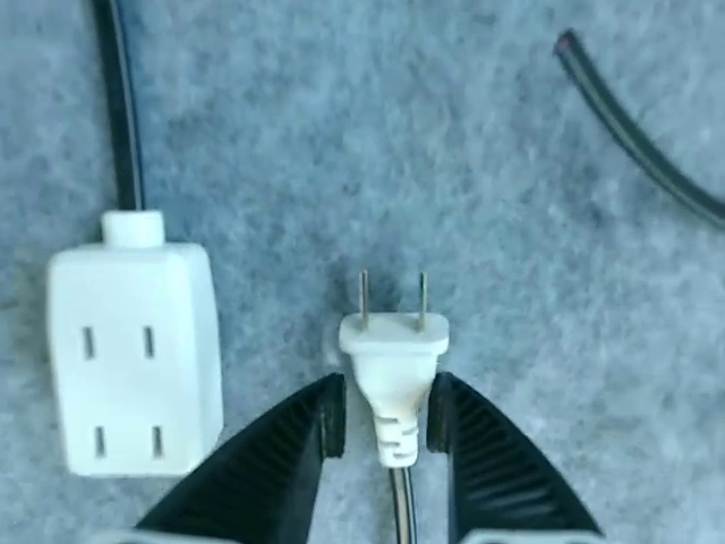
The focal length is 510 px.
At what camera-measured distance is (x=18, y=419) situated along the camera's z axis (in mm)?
159

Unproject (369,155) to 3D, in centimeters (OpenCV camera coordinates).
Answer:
(-0.2, -3.1, 13.4)

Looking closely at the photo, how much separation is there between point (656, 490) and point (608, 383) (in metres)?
0.046

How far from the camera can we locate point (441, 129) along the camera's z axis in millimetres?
131

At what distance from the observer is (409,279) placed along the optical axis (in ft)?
0.475

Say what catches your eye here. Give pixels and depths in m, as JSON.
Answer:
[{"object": "white two-prong plug", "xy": [393, 346], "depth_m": 0.123}, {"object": "white outlet socket", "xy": [134, 358], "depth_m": 0.126}]

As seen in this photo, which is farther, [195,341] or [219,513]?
[195,341]

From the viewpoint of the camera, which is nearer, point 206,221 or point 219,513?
point 219,513

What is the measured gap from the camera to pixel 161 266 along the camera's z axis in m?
0.121

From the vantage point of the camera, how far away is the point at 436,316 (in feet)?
0.449

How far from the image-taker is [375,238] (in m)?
0.141

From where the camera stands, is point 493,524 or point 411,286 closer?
point 493,524

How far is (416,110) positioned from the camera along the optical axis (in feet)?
0.425

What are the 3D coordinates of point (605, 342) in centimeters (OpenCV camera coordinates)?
(6.7, 2.0, 14.9)

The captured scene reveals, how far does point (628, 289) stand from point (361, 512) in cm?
10.4

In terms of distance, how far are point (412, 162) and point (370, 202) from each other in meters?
0.015

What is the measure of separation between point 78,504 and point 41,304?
7.3 cm

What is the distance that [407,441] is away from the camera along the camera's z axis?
13.0 centimetres
